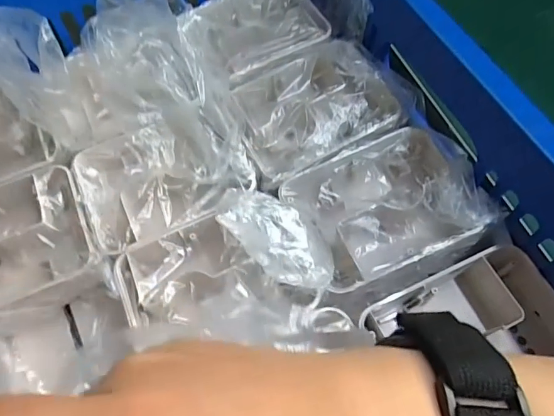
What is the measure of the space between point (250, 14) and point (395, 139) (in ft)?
0.661

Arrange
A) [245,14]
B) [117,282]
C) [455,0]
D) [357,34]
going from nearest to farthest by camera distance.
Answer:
[117,282] < [357,34] < [245,14] < [455,0]

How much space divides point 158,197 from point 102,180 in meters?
0.056

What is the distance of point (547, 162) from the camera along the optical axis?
0.815ft

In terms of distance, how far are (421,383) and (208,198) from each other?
23.2 cm

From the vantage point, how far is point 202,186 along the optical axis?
0.342 m

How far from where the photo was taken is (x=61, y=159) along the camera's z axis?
1.137ft

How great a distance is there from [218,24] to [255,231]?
238 millimetres

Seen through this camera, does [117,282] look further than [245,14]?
No

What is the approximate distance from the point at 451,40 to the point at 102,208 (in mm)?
282

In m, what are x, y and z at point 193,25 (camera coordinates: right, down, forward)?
(-0.078, -0.171, 0.403)

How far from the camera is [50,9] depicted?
1.205 feet

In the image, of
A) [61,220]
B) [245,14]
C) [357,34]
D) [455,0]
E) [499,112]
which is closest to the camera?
[499,112]

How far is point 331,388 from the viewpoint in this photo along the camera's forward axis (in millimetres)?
127

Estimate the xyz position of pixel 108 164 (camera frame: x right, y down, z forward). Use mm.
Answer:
(-137, -35, 353)

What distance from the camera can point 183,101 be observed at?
1.094ft

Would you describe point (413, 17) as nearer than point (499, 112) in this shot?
No

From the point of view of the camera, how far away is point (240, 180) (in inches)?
13.11

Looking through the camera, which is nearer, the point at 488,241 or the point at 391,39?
the point at 488,241

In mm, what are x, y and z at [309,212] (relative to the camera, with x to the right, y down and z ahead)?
(27, 4, 354)

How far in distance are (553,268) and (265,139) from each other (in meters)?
0.231

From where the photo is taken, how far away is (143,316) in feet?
0.954

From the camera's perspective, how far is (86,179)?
0.347 metres
